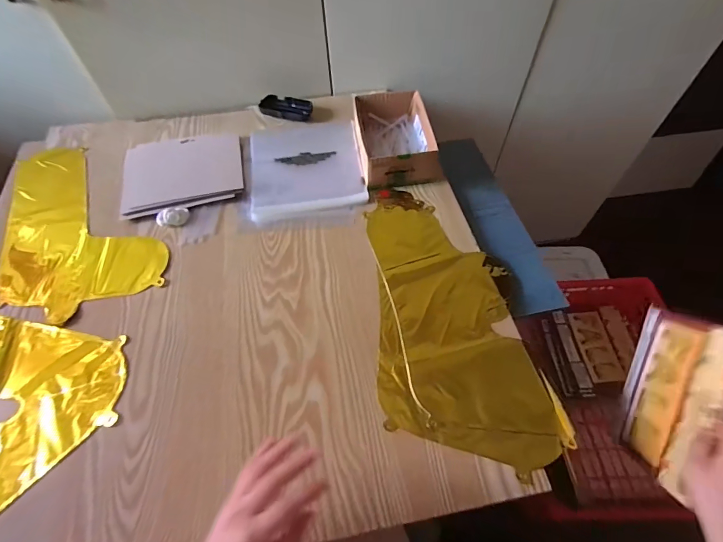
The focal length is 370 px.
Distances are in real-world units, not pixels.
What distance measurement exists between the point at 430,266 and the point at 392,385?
197 millimetres

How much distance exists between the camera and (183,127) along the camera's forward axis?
78.6 centimetres

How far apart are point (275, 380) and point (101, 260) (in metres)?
0.377

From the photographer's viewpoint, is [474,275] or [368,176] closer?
[474,275]

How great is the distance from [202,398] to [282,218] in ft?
1.015

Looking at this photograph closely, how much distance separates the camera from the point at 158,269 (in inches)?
22.98

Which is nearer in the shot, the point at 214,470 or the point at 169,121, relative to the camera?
the point at 214,470

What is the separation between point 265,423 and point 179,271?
0.286 metres

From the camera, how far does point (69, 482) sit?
43.1 cm

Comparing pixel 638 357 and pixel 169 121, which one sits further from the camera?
pixel 169 121

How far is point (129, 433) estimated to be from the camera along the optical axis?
1.486ft

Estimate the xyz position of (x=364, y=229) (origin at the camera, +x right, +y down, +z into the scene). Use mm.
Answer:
(5, -68, 613)

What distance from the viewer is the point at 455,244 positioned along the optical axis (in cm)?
59.9

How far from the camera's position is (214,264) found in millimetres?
588

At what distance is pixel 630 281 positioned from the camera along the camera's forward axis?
34.51 inches

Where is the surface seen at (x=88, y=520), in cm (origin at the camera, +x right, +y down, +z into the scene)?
(-29.9, 27.3, 40.6)

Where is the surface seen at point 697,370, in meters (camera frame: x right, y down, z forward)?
(0.387, 0.114, 0.426)

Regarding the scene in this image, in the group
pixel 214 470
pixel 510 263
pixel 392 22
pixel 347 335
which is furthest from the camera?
pixel 392 22

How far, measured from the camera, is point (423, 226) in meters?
0.619

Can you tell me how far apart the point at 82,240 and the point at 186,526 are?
488 mm

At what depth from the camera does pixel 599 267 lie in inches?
39.79

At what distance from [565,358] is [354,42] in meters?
0.849

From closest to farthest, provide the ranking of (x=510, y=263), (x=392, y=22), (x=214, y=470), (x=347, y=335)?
1. (x=214, y=470)
2. (x=347, y=335)
3. (x=510, y=263)
4. (x=392, y=22)
